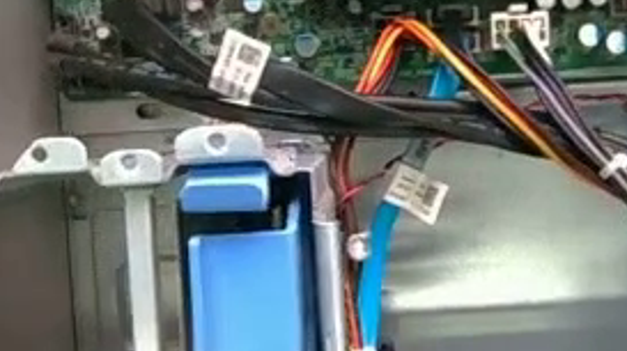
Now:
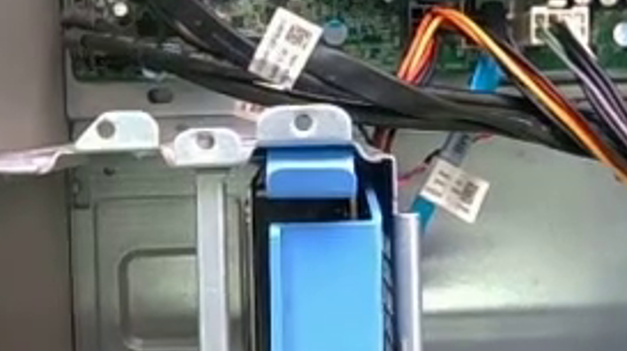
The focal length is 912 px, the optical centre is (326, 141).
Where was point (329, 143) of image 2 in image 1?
[242, 160]
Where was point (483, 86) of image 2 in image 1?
[442, 92]
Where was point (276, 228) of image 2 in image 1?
[196, 239]
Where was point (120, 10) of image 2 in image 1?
[103, 33]
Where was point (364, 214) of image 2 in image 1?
[282, 224]
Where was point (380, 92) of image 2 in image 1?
[331, 104]
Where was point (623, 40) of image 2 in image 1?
[589, 41]
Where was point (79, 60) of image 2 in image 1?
[65, 82]
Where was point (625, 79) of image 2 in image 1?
[597, 78]
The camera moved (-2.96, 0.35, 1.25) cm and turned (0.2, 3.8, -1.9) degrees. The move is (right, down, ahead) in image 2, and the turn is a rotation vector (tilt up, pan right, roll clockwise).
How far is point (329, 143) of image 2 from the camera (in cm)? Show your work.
In image 1: (242, 160)
Lens distortion: small
Without the rotation = (242, 160) rotated by (-0.2, -3.8, 1.9) degrees = (180, 160)
Disparity in x = 180 − 329 = -149 px
Pixels from centre = 180 − 326 = -146 px
Depth = (focal length × move right − pixels from centre × move ahead) ÷ disparity = (912 × (-2.96) − (-146) × 1.25) ÷ (-149) = (-2699.52 − (-182.5)) ÷ (-149) = -2517.02 ÷ (-149) = 16.9 cm
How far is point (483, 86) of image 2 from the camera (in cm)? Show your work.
In image 1: (442, 92)
Lens distortion: small
Without the rotation = (442, 92) rotated by (-0.2, -3.8, 1.9) degrees = (382, 98)
Disparity in x = 382 − 483 = -101 px
Pixels from centre = 382 − 326 = 56 px
Depth = (focal length × move right − pixels from centre × move ahead) ÷ disparity = (912 × (-2.96) − 56 × 1.25) ÷ (-101) = (-2699.52 − 70) ÷ (-101) = -2769.52 ÷ (-101) = 27.4 cm
